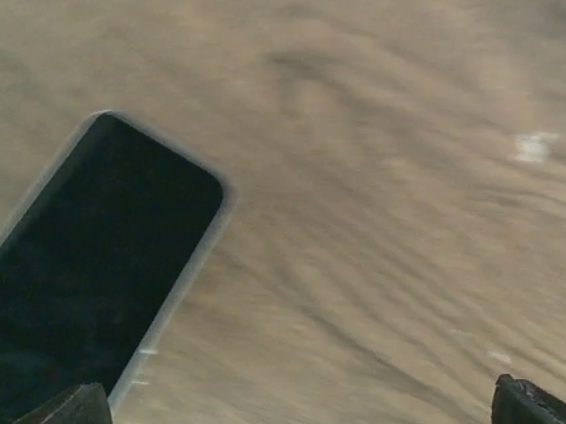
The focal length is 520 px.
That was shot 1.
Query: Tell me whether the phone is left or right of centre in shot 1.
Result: left
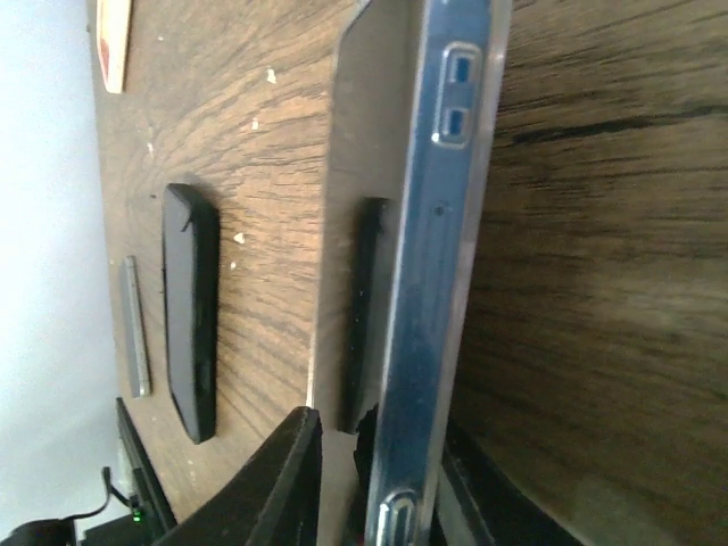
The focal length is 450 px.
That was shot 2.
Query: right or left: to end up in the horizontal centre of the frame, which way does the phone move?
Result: right
